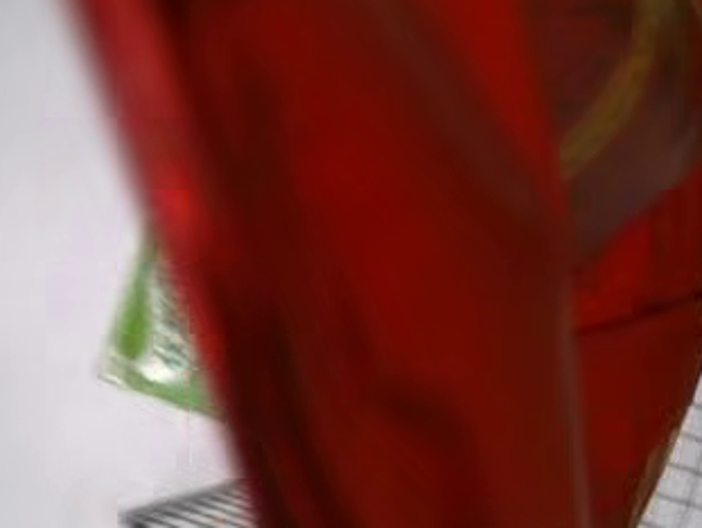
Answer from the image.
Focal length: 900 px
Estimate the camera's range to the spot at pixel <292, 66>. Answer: about 50 mm
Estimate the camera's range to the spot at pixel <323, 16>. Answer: about 50 mm
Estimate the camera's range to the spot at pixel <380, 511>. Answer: about 52 mm
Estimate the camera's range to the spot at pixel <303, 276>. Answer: about 51 mm
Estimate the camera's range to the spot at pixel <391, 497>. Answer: about 52 mm
